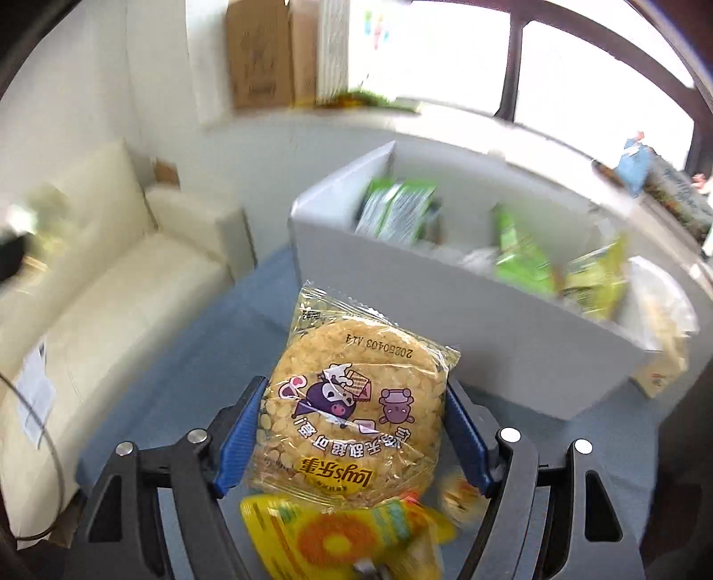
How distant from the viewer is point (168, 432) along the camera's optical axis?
18.5cm

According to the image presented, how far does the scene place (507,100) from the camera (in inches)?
21.96

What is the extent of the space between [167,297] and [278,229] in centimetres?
37.4

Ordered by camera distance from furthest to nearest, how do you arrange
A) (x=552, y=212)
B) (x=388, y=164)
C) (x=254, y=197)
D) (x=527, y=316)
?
1. (x=254, y=197)
2. (x=388, y=164)
3. (x=552, y=212)
4. (x=527, y=316)

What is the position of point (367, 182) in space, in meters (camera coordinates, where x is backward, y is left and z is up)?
(-0.290, -0.019, 0.144)

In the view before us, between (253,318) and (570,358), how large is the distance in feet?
0.94

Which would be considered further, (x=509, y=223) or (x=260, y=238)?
(x=260, y=238)

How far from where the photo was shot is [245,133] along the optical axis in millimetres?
513

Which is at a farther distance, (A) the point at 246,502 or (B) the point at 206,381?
(B) the point at 206,381

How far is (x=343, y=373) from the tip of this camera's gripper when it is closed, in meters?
0.02

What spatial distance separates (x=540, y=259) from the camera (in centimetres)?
25.0

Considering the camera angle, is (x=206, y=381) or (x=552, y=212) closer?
(x=206, y=381)

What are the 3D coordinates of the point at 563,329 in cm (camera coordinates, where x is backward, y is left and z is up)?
(-14.0, -13.9, -1.4)

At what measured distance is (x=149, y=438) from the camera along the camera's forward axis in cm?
17.7

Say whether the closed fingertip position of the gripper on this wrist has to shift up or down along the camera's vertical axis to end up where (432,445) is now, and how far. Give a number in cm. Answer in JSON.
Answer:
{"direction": "down", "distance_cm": 1.9}

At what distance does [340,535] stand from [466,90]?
106.3 centimetres

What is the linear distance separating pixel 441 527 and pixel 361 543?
5.3 centimetres

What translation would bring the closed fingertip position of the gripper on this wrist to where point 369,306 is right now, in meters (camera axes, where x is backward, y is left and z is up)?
(-0.088, -0.013, 0.038)

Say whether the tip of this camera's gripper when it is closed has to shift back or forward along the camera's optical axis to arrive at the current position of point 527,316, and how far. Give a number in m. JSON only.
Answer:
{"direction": "forward", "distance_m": 0.021}

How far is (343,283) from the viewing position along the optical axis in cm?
21.4

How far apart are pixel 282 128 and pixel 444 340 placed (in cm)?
51.4

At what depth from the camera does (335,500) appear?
0.283 ft

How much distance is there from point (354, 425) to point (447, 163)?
1.019ft

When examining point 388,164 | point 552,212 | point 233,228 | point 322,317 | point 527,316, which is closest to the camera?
point 322,317

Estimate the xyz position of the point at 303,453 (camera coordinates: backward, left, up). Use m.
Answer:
(-0.093, 0.018, -0.055)

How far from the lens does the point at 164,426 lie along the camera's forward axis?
0.614 feet

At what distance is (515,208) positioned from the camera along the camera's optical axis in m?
0.28
